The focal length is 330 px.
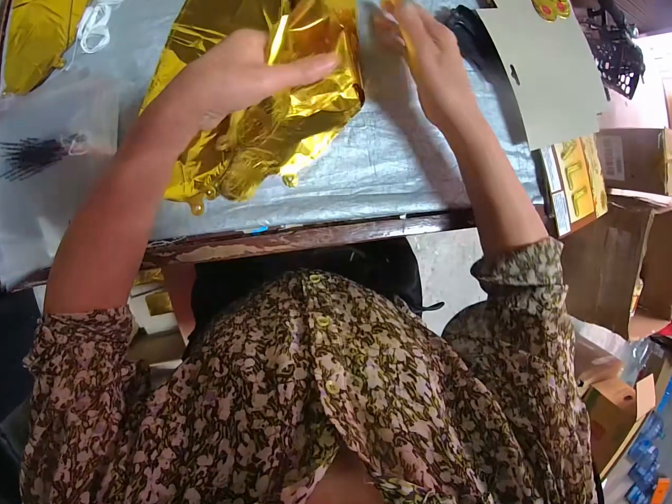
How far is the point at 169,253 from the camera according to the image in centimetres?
31.8

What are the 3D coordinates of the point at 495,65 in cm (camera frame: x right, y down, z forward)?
(22.0, -24.4, 34.6)

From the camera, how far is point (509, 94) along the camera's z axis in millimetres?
358

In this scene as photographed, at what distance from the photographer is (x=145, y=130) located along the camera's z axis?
19.5cm

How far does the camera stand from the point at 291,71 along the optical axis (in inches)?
8.69

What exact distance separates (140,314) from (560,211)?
1.137m

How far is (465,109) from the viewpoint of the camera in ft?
0.808

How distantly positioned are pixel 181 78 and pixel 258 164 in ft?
0.430

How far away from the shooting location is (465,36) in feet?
1.092

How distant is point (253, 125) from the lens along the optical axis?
27.4cm

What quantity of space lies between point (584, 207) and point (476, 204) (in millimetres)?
250

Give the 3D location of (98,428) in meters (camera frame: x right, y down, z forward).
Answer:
(-0.148, 0.115, 0.146)

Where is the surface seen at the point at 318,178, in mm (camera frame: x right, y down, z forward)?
(-18, -78, 343)

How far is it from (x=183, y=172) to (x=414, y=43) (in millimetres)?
265

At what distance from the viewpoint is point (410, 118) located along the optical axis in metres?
0.348

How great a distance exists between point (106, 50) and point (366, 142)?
33.6 cm

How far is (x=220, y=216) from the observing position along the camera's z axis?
1.074 ft
